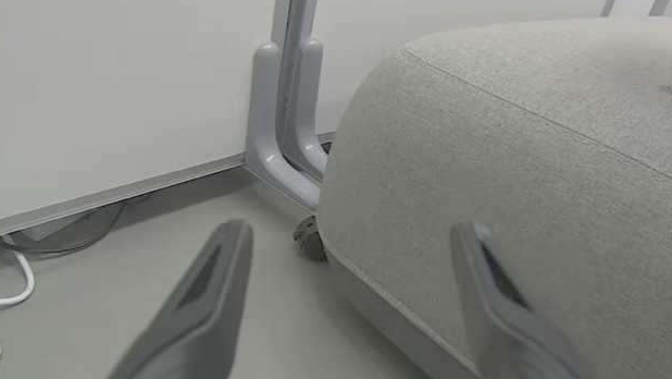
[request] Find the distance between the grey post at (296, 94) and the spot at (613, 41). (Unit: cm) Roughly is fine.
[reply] 44 centimetres
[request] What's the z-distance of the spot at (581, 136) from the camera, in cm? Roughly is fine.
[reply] 36 centimetres
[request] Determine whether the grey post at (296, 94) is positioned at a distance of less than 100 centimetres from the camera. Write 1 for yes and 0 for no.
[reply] 1
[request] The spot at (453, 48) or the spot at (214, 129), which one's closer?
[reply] The spot at (453, 48)
